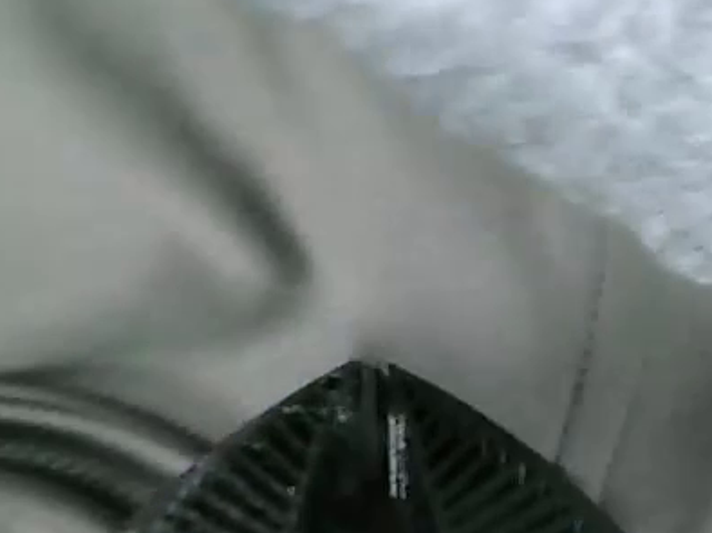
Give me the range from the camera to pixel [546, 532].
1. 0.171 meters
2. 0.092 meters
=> 2
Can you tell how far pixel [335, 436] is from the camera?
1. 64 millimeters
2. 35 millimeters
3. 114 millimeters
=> 3
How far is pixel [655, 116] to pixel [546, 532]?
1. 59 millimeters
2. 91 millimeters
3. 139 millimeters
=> 1
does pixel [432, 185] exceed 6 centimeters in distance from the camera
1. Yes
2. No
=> 1
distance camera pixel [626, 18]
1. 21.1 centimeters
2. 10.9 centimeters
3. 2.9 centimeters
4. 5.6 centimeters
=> 2
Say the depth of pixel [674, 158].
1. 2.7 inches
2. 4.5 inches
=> 2
